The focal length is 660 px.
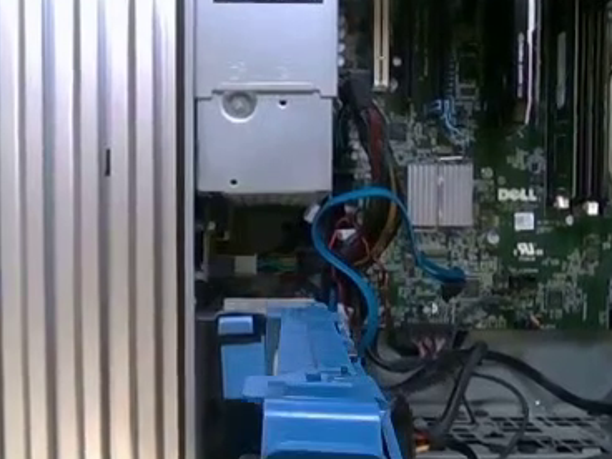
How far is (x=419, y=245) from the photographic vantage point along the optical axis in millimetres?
457

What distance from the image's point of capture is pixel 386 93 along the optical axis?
45.4cm

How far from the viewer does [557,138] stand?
0.45m

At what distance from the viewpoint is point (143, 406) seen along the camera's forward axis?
0.46m

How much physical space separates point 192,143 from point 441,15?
0.24 meters

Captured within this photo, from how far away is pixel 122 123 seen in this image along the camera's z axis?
1.516ft

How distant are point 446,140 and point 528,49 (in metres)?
0.08

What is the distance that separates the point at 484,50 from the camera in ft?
1.51

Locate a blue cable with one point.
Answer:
(323, 248)

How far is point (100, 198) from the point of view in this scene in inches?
18.11

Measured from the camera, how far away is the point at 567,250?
46.6 centimetres

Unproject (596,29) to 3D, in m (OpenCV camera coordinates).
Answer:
(0.192, -0.133, 0.464)

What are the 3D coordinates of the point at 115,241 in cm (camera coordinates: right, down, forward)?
(-13.5, 0.9, 46.1)

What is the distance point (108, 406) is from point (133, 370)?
0.108 ft

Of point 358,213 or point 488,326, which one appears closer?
point 358,213

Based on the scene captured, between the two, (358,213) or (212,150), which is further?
(358,213)

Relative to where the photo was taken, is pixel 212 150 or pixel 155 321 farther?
pixel 155 321

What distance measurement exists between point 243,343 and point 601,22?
33.4 cm
